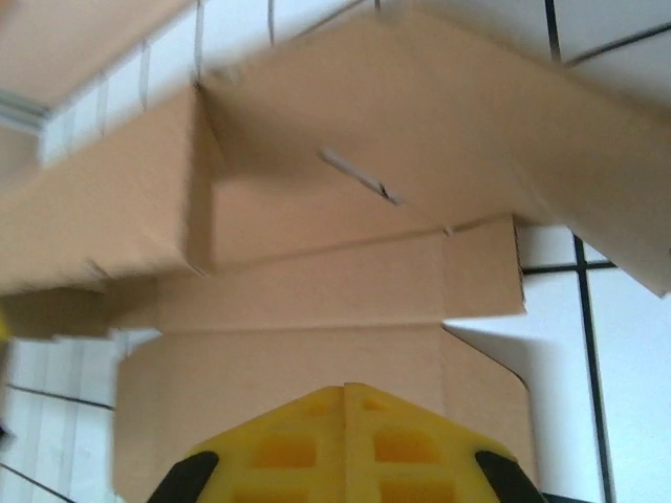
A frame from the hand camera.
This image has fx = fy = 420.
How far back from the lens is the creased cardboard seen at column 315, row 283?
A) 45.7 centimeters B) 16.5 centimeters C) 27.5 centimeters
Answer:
C)
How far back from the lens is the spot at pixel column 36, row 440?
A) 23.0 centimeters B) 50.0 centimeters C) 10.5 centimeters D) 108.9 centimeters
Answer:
B)
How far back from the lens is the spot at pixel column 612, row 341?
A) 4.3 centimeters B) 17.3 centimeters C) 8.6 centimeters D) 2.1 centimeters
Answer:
B)
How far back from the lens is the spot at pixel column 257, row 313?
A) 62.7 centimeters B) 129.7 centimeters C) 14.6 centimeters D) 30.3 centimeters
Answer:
D)
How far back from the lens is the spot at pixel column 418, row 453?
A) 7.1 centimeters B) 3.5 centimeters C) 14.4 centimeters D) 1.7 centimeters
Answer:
A)
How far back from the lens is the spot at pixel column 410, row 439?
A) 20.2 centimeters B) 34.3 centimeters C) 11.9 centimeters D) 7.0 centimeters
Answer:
D)
